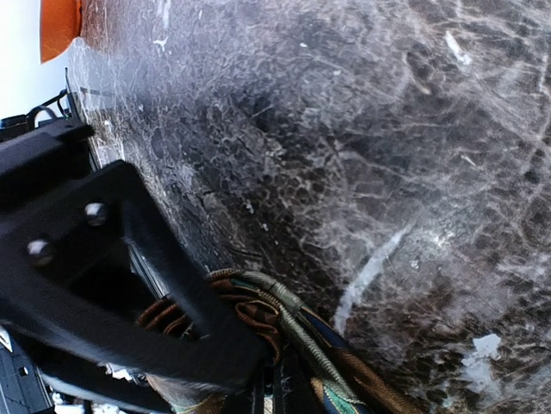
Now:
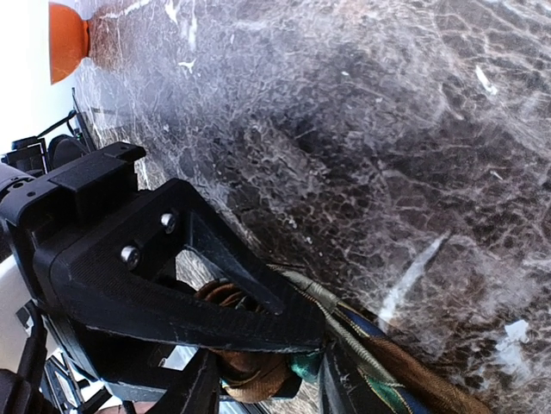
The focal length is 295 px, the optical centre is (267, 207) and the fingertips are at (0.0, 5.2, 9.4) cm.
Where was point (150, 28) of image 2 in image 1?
[131, 7]
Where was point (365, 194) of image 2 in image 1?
[320, 178]
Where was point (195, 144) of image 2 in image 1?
[165, 124]
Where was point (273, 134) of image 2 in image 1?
[232, 113]
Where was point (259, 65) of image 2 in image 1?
[223, 40]
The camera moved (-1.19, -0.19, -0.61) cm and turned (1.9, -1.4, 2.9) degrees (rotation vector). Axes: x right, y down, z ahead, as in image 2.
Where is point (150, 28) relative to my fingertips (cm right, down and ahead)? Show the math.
Match in image 1: (131, 7)
Lens distortion: too large to triangulate
Estimated depth ≈ 14.5 cm
Right of the camera ≈ -7.0 cm
Down from the camera ≈ -10.7 cm
Offset = (right, down, depth) - fingertips = (-7.0, -10.7, 14.5) - (0.0, 5.2, 9.4) = (-7.0, -15.9, 5.1) cm
Would closing now pinch that exact spot? no
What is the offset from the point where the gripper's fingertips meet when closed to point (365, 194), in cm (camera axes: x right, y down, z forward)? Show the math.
Match in image 1: (320, 178)
Lens distortion: small
Corrected for the turn = (320, 178) rotated by (-1.9, 1.4, -2.9) degrees = (326, 185)
Disparity in x = 326 - 365 = -39 px
Pixels from centre = 326 - 267 = 59 px
Depth = (focal length * move right - pixels from centre * move ahead) / disparity = (295 * (-1.19) - 59 * (-0.61)) / (-39) = (-351.05 - (-35.99)) / (-39) = -315.06 / (-39) = 8.1 cm
Right of the camera = (x - centre x) * depth / focal length = (365 - 267) * 8.1 / 295 = 2.7 cm
Down from the camera = (y - centre y) * depth / focal length = (194 - 207) * 8.1 / 295 = -0.4 cm
Offset = (right, down, depth) - fingertips = (2.7, -0.4, 8.1) - (0.0, 5.2, 9.4) = (2.7, -5.6, -1.3) cm
Would closing now pinch that exact spot? no
